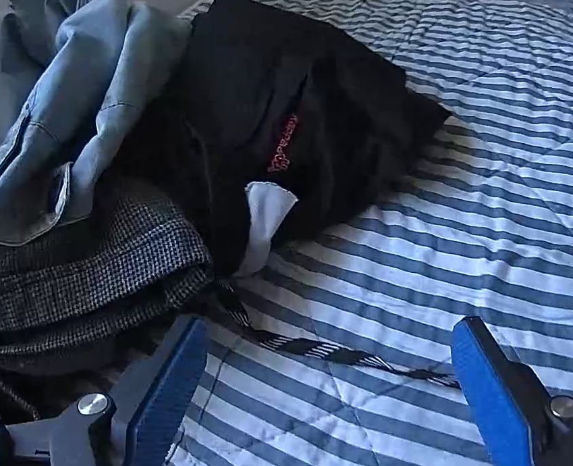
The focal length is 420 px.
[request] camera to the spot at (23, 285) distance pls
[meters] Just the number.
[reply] 0.202
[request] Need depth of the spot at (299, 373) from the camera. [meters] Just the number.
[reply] 0.228
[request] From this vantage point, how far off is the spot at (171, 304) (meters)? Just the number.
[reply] 0.240
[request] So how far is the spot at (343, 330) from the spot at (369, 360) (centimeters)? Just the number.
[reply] 2.4
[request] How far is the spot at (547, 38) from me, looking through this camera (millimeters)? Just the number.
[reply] 398
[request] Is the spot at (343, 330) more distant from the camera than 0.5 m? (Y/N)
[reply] N
